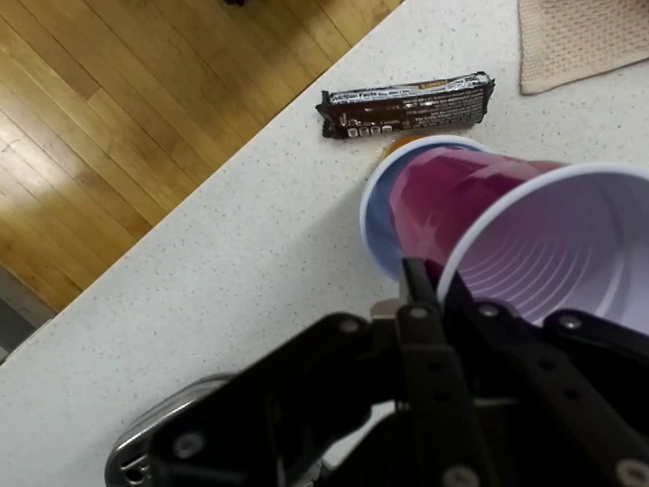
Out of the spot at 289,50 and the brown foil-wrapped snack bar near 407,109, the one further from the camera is the spot at 289,50.
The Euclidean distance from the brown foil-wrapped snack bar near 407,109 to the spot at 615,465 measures 31.3 cm.
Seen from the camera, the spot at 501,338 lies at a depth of 11.3 cm.
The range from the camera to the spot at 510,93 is 37.2 cm.
